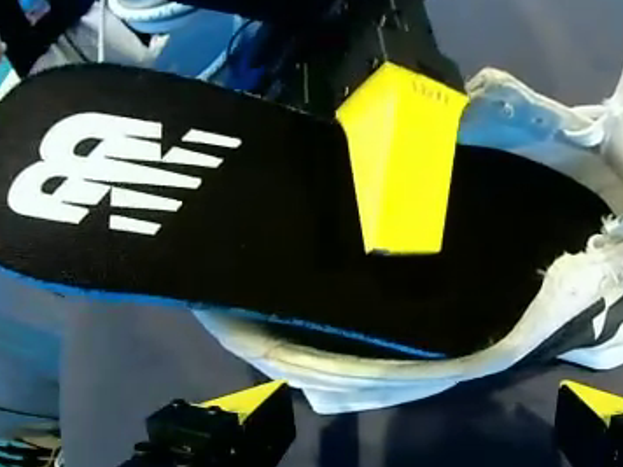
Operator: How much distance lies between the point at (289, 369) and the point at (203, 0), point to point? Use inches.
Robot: Just about 5.4 in.
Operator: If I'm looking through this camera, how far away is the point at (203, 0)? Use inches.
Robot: Roughly 4.7 in from the viewpoint.
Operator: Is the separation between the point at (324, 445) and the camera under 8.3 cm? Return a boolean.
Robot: false
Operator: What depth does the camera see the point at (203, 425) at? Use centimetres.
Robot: It's roughly 7.4 cm from the lens.
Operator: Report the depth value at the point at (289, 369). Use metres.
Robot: 0.114 m, roughly.
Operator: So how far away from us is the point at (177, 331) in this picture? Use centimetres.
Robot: The point at (177, 331) sits about 24.4 cm away.
